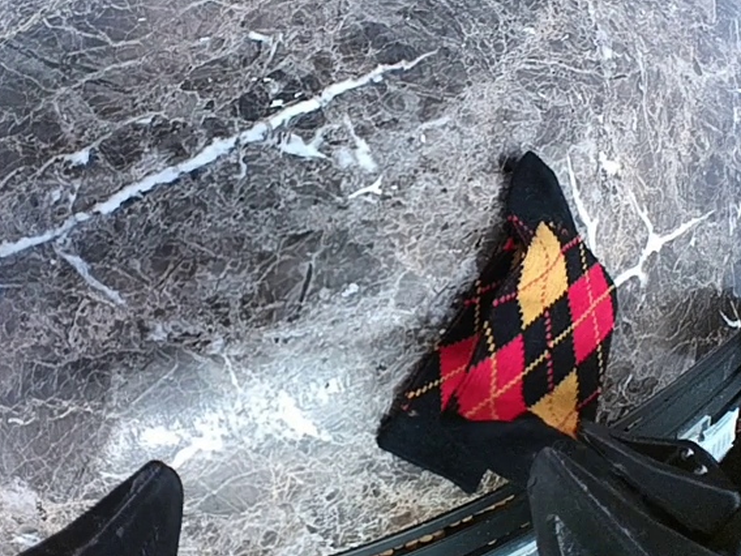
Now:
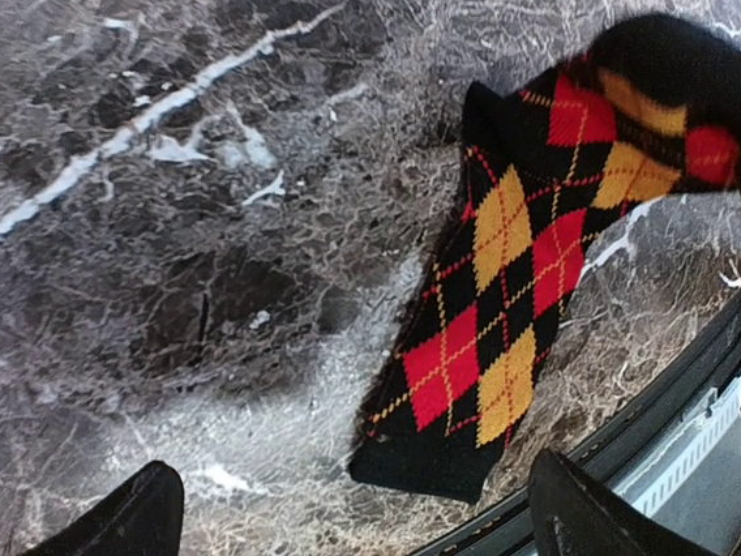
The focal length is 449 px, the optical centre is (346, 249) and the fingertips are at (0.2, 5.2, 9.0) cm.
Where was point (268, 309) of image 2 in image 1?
[357, 283]
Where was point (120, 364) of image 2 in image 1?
[230, 313]
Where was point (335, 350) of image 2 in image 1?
[405, 323]
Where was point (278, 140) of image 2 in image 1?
[380, 151]
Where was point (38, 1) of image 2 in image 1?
[191, 5]
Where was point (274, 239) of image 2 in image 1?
[369, 228]
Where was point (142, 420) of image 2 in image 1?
[240, 364]
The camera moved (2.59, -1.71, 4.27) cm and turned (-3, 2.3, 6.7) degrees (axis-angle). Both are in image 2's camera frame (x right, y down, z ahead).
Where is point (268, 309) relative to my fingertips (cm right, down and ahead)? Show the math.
Same point in image 1: (357, 283)
Lens distortion: small
With the camera's turn undone = (357, 283) rotated by (3, -2.3, -6.7) degrees = (342, 259)
Parallax in x = 342 - 268 = 74 px
Pixels from centre = 342 - 346 = -4 px
Depth = (focal length * move right - pixels from centre * move ahead) / parallax = (449 * 2.59 - (-4) * 4.27) / 74 = (1162.91 - (-17.08)) / 74 = 1179.99 / 74 = 15.9 cm
Right of the camera = (x - centre x) * depth / focal length = (268 - 346) * 15.9 / 449 = -2.8 cm
Down from the camera = (y - centre y) * depth / focal length = (309 - 249) * 15.9 / 449 = 2.1 cm
From the fingertips = (right, down, depth) - fingertips = (-2.8, 2.1, 15.9) - (0.2, 5.2, 9.0) = (-3.0, -3.1, 6.9) cm
Between the fingers? no
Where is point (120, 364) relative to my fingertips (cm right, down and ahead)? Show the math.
Same point in image 1: (230, 313)
Lens distortion: too large to triangulate
Estimated depth ≈ 14.1 cm
Right of the camera ≈ -8.0 cm
Down from the camera ≈ 4.1 cm
From the fingertips = (right, down, depth) - fingertips = (-8.0, 4.1, 14.1) - (0.2, 5.2, 9.0) = (-8.2, -1.1, 5.1) cm
Between the fingers? no
